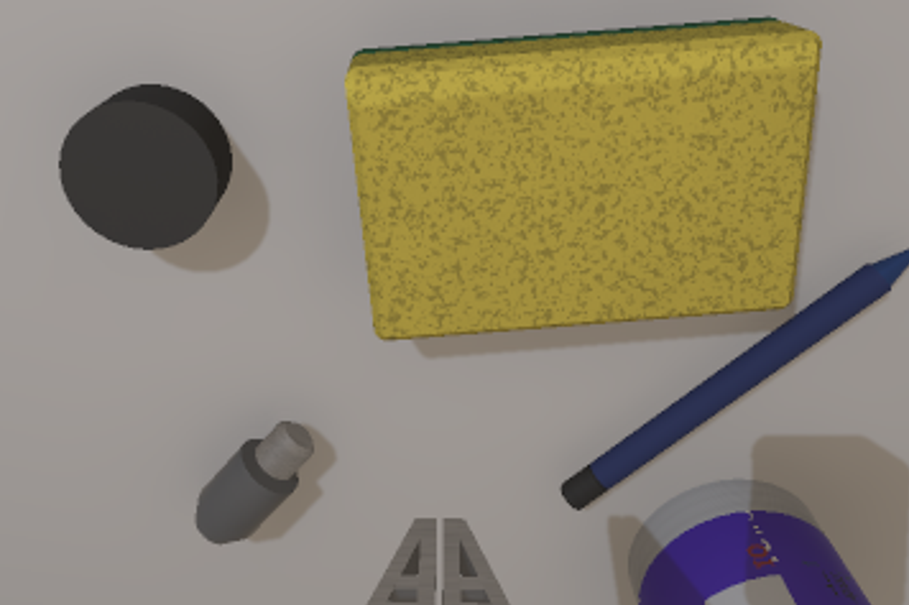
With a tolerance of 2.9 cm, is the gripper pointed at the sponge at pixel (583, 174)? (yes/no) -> no
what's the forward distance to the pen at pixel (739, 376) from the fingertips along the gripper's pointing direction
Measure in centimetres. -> 11.0
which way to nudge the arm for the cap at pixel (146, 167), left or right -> left
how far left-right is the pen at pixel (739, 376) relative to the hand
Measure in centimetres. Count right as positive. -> 8.4
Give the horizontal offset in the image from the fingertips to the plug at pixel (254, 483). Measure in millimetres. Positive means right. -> -53
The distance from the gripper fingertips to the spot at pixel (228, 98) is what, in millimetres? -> 131
